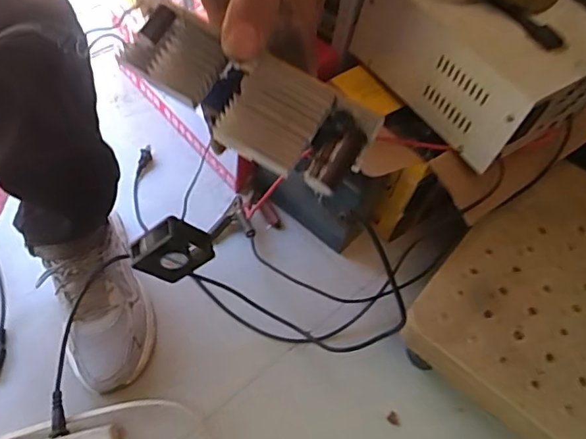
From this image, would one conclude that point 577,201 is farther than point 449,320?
Yes

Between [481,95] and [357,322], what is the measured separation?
1.082ft

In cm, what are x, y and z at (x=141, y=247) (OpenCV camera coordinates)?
(-14.2, 2.5, 46.9)

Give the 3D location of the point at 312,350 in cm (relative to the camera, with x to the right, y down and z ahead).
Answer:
(2.3, 17.4, 69.9)

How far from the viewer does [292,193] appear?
0.810m

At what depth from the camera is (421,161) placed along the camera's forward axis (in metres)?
0.670

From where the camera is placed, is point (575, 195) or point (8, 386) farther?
point (575, 195)

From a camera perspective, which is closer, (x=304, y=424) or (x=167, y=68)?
(x=167, y=68)

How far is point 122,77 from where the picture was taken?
3.085ft

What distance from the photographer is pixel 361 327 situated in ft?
2.315

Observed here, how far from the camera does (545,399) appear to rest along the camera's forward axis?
0.600 metres

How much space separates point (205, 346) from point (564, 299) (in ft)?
1.528

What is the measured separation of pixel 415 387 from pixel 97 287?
0.426 m

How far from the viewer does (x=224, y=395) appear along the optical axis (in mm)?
670

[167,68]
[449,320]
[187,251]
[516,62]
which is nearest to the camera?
[167,68]

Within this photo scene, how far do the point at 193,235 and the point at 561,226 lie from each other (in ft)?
1.756

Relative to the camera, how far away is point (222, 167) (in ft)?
2.732

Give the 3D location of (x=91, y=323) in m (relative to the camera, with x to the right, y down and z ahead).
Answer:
(-0.247, 0.125, 0.610)

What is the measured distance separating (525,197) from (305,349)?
39.1 centimetres

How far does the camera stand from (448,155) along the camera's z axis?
2.169 feet

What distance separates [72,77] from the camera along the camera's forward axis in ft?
1.646

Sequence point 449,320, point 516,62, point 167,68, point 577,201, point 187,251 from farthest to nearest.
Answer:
point 577,201
point 449,320
point 516,62
point 187,251
point 167,68

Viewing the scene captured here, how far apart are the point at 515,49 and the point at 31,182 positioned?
56.1cm
